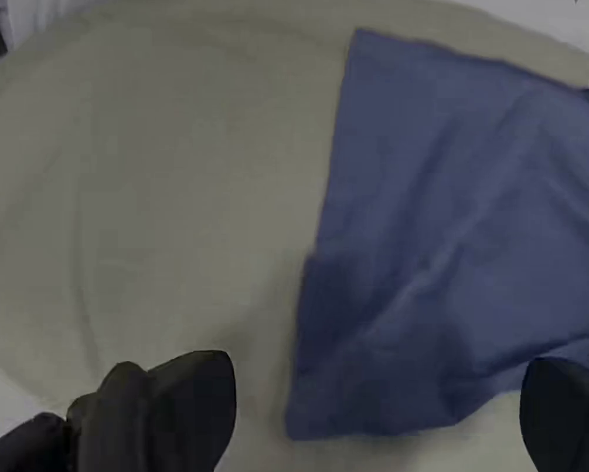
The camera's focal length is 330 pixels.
The distance between the lens and the surface at <473, 218> is 21.7 centimetres.
distance from the surface at <302, 14> to the surface at <473, 218> is roughly 48.4 centimetres
Of the surface at <423, 137> and the surface at <254, 302>, the one with the larger depth is the surface at <423, 137>.
The depth of the surface at <338, 223> is 22.0 centimetres.
